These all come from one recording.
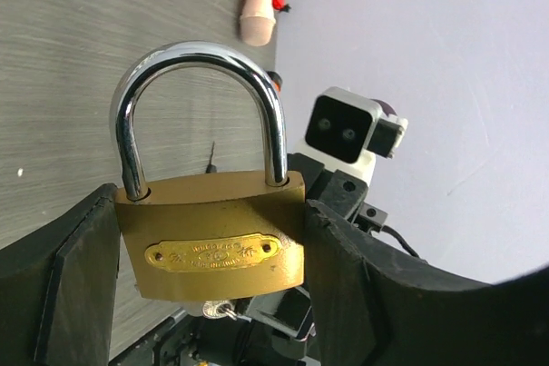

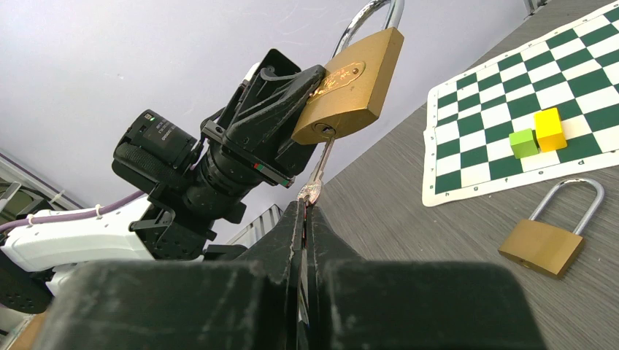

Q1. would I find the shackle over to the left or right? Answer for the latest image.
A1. right

